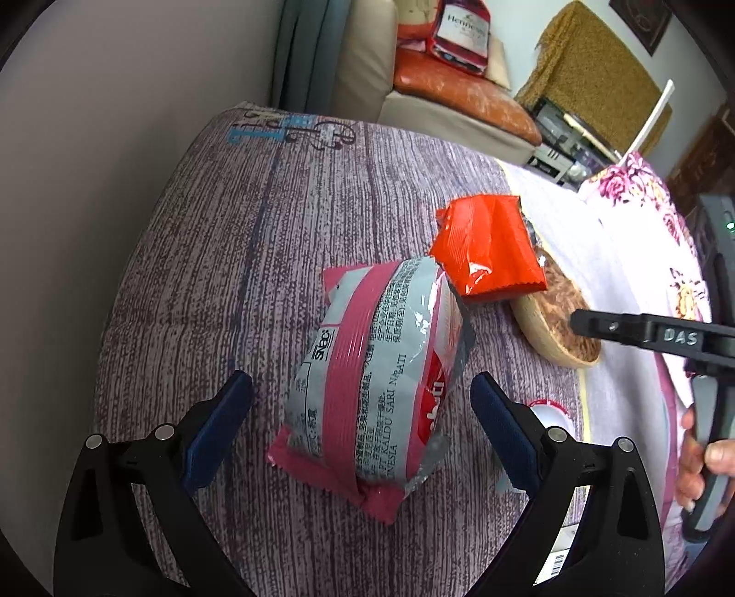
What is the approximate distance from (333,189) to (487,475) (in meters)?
0.214

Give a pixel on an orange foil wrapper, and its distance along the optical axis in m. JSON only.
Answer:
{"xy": [489, 248], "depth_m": 0.132}

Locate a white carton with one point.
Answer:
(556, 560)

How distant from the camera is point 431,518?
110mm

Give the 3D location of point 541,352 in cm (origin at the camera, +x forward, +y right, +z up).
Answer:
(15.1, 11.6, -3.3)

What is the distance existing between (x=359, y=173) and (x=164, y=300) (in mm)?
168

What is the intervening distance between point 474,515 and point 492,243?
0.494 ft

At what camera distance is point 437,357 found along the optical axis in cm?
8.6

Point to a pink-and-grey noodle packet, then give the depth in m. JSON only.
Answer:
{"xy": [381, 391], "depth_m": 0.080}

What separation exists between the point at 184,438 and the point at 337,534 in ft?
0.289

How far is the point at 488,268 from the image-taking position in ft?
0.411

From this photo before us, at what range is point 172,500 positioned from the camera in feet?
0.132

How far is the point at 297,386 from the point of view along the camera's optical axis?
94mm

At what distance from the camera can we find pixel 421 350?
0.085 metres

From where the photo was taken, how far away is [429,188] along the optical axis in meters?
0.221

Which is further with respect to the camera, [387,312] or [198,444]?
[387,312]

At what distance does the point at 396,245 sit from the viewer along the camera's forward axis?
183mm

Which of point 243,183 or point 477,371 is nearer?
point 477,371

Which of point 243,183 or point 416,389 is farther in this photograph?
point 243,183

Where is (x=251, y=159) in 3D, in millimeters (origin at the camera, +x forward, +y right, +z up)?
(193, -86, 111)
